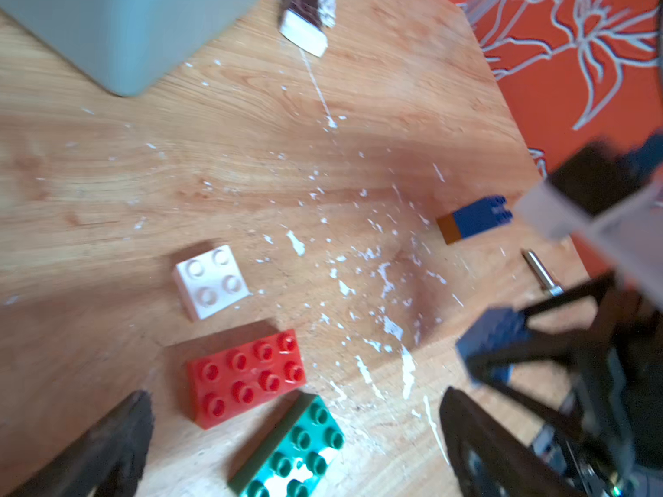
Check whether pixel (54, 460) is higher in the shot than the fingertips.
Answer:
No
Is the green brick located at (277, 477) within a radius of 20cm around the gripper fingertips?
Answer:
Yes
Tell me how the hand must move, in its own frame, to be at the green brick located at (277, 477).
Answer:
Left: 0.8cm, down: 8.8cm, forward: 2.2cm
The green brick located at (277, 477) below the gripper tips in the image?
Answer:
Yes
